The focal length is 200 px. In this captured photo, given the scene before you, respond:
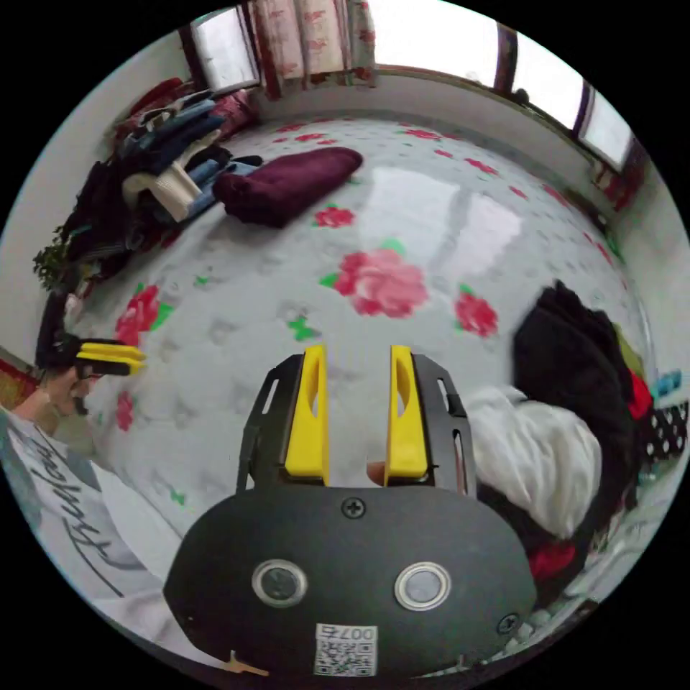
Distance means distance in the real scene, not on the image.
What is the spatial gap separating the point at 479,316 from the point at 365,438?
28.6cm

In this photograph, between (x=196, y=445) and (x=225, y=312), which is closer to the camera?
(x=196, y=445)

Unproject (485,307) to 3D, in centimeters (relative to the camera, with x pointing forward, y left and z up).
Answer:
(32.3, -26.0, 8.4)

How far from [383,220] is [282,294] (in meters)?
0.286

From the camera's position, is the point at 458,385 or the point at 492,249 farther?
the point at 492,249

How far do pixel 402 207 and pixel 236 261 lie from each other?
1.361 feet

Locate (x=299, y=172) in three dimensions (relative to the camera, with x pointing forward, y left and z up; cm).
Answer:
(37.1, 11.5, 44.0)

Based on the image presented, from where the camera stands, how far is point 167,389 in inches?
11.39

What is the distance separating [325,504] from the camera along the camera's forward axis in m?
0.044

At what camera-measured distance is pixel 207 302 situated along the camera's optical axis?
0.348 m

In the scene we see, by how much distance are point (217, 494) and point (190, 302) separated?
0.377 meters

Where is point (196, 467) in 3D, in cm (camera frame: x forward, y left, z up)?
(24.5, 24.4, -18.6)

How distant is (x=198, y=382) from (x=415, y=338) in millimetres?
372

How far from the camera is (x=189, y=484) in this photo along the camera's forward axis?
23.5cm

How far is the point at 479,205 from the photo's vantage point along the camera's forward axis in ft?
1.428

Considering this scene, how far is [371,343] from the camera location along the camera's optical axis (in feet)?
1.009

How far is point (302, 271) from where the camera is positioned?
35.7cm

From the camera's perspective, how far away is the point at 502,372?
0.933 ft

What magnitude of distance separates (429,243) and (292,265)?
28.8cm

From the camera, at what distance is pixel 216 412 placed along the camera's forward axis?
0.904 ft
